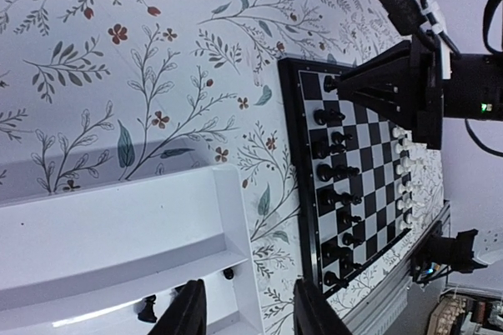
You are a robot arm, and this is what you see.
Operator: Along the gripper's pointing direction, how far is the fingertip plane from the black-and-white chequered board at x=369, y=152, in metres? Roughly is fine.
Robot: 0.26 metres.
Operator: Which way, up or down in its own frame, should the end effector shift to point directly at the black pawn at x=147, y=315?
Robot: Down.
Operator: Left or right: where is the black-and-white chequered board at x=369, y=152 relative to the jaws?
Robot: Right.
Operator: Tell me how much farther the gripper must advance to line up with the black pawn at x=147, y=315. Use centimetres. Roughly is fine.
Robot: 5 centimetres.
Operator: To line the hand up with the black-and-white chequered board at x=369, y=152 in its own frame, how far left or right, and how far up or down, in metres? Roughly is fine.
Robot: Right 0.16 metres; down 0.07 metres.
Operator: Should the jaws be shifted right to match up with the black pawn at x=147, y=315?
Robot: No.
